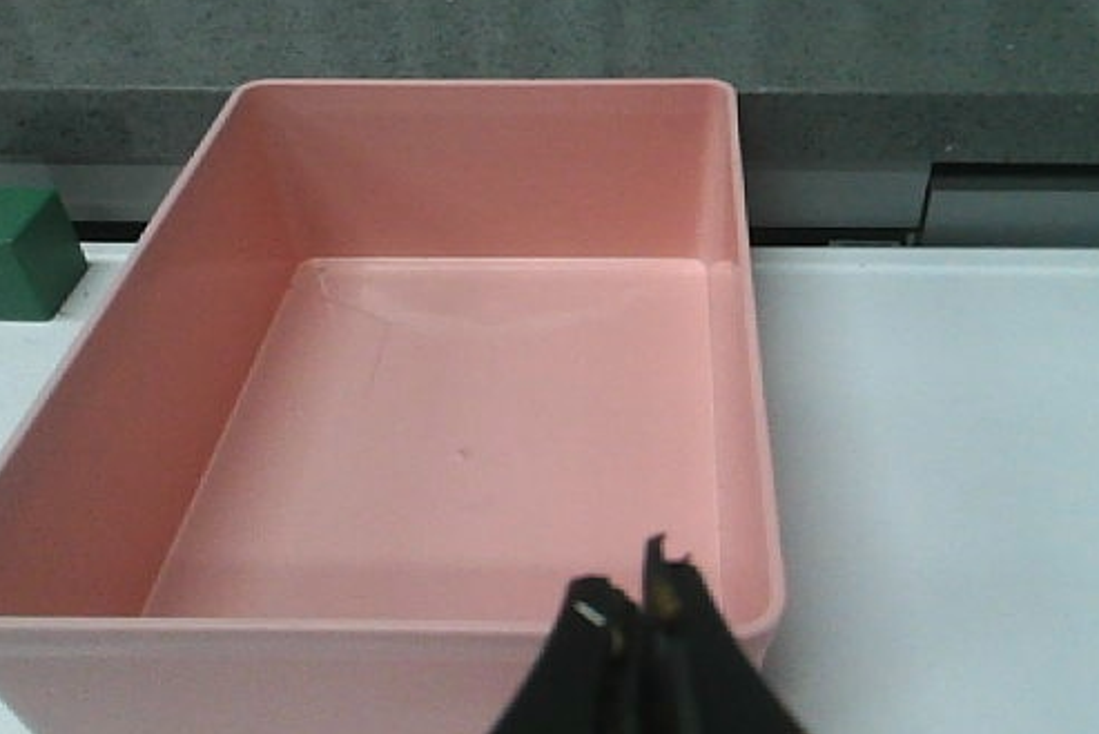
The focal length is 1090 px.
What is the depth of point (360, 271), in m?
0.578
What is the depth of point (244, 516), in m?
0.450
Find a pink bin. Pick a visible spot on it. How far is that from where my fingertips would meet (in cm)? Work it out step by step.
Where the fingertips would meet: pixel (645, 657), depth: about 11.7 cm
Pink bin: pixel (360, 628), depth: about 29.2 cm
Ahead = object depth - fingertip depth = 29.2 - 11.7 = 17.5 cm
Right of the fingertips: about -7.1 cm
Down from the fingertips: about 4.0 cm
Total distance = sqrt(ahead^2 + right^2 + down^2) = sqrt(17.5^2 + (-7.1)^2 + 4.0^2) = 19.3 cm
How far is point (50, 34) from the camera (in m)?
0.591
